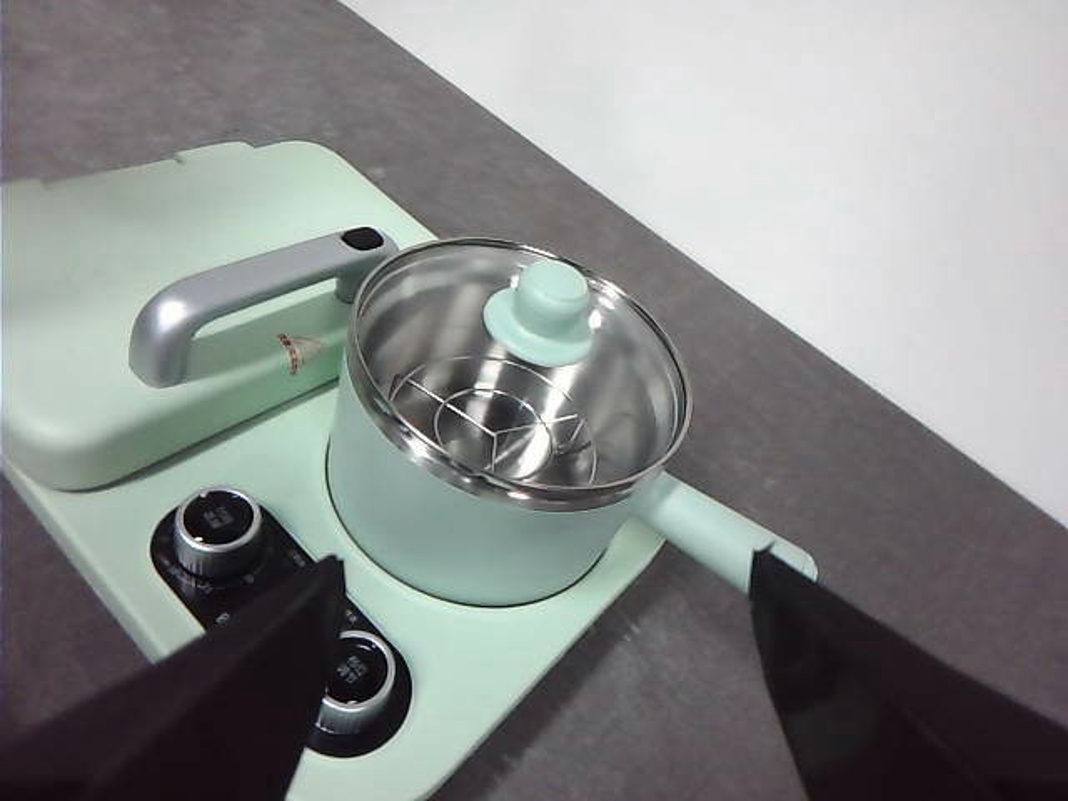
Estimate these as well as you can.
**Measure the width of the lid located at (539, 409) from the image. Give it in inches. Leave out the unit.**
4.1

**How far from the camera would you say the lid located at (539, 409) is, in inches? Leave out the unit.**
15.7

